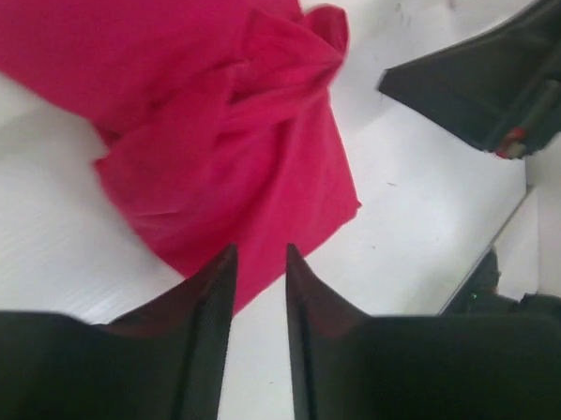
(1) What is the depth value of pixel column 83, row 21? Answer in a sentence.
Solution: Pixel column 83, row 21 appears at a camera distance of 18.2 cm.
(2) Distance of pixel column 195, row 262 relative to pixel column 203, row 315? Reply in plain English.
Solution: Straight-line distance, pixel column 203, row 315 to pixel column 195, row 262: 16.4 cm.
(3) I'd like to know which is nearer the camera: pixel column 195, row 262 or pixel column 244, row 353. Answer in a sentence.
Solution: Pixel column 195, row 262 and pixel column 244, row 353 differ in depth, and the closer of them is pixel column 195, row 262.
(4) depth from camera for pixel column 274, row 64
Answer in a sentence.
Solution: Pixel column 274, row 64 is at a depth of 24.7 cm.
